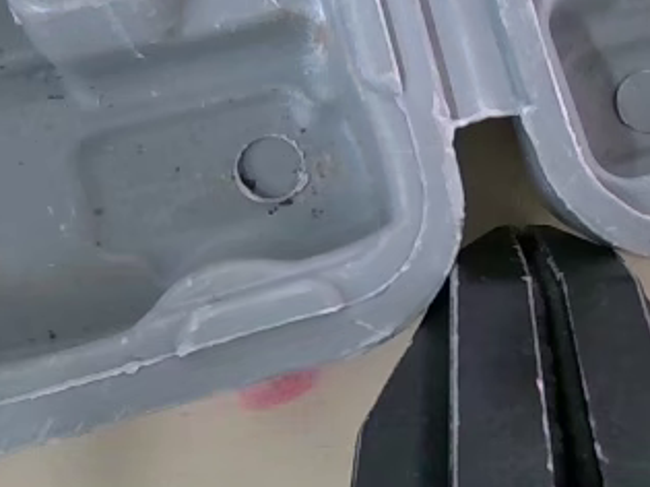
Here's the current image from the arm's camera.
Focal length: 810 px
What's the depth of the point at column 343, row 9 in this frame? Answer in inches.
3.2 inches
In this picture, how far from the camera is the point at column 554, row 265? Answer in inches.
3.2 inches
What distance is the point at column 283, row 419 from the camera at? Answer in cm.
10.2 centimeters
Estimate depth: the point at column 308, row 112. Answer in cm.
9.8 centimeters
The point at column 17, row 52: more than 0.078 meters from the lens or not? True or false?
true
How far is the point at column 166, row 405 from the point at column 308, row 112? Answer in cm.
3.8 centimeters
